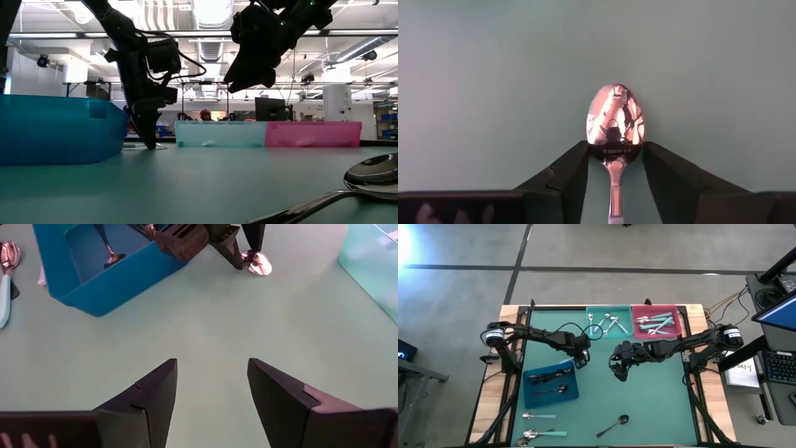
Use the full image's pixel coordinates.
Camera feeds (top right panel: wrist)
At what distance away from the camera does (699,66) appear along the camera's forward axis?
0.104 m

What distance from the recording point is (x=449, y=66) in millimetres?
106

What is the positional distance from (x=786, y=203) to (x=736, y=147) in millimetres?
81

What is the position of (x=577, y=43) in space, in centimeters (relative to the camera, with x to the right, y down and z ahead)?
(-1.1, -3.6, 10.4)

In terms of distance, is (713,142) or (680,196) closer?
(680,196)

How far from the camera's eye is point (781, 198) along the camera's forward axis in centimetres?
3.5

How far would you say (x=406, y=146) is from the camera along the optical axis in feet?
0.358

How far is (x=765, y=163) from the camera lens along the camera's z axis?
0.107 meters

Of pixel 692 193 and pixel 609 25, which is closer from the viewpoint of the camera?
pixel 692 193

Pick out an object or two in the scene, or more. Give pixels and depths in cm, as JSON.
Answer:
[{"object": "shiny silver spoon", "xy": [615, 124], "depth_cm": 9.4}]

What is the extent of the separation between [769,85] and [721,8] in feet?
0.153

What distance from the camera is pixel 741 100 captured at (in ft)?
0.343

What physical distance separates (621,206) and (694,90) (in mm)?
70

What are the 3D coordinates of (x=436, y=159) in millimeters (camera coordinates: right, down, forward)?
(-89, 25, 109)

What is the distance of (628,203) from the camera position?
10.9cm

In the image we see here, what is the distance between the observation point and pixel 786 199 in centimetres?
3.5

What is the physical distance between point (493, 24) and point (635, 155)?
0.099m
